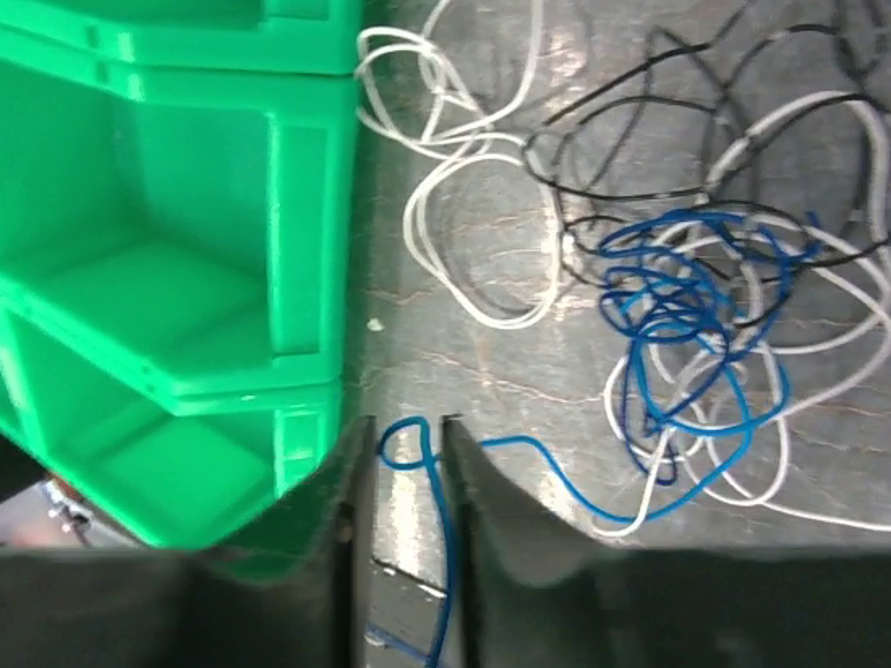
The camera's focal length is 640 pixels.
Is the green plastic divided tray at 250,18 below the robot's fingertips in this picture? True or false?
false
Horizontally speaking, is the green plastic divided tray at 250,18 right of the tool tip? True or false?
false
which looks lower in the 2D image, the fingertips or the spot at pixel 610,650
the spot at pixel 610,650
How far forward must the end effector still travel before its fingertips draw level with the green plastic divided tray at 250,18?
12.0 cm
